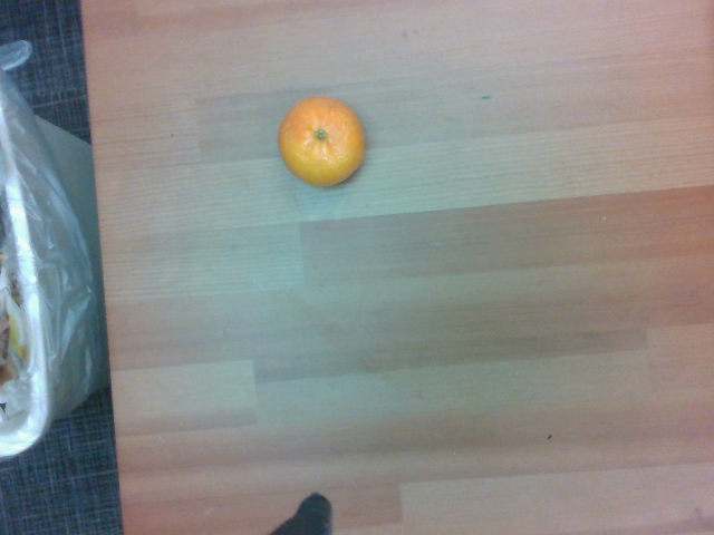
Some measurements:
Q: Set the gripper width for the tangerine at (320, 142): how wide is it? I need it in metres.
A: 0.051 metres.
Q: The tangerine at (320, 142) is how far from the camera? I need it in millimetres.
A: 391 millimetres.
